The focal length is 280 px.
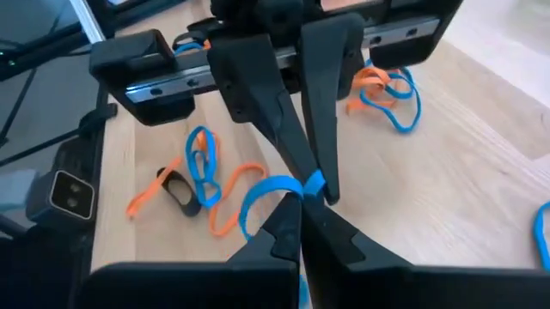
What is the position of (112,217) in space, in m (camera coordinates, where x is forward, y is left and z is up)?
(0.280, 0.166, -0.062)

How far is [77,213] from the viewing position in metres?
0.263

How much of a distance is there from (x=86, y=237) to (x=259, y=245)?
0.931 feet

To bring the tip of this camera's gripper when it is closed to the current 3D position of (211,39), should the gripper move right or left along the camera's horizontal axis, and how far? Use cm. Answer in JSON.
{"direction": "left", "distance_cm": 4.1}

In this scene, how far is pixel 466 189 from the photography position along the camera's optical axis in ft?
0.686

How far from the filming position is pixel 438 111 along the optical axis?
10.09 inches

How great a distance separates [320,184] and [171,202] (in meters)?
0.202

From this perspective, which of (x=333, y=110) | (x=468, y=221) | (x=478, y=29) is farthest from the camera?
(x=478, y=29)

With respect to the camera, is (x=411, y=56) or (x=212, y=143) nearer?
(x=411, y=56)

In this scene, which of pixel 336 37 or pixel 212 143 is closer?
pixel 336 37

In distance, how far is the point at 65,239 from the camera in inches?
10.87

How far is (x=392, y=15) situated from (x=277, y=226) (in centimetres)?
13.4

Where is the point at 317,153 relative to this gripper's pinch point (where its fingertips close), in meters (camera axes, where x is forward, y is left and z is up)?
(0.010, -0.007, 0.020)

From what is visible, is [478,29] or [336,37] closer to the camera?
[336,37]

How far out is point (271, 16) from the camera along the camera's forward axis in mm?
134

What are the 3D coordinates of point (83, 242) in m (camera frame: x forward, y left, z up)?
(0.270, 0.189, -0.085)

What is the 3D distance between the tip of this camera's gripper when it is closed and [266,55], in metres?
0.067

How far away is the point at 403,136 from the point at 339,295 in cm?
21.8

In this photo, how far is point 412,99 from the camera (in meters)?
0.271

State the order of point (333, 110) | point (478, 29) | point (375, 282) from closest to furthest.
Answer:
1. point (375, 282)
2. point (333, 110)
3. point (478, 29)

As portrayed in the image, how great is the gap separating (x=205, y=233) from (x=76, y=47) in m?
0.547

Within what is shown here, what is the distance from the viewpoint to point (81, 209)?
26.9 cm

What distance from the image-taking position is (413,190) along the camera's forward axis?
0.219 meters

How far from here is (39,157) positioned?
5.914ft

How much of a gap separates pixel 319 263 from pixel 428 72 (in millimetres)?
279

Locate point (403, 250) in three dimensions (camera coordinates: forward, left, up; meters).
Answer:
(0.196, -0.089, -0.067)

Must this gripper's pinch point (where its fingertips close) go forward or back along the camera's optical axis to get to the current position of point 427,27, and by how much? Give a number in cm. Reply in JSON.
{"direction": "forward", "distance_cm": 4.1}
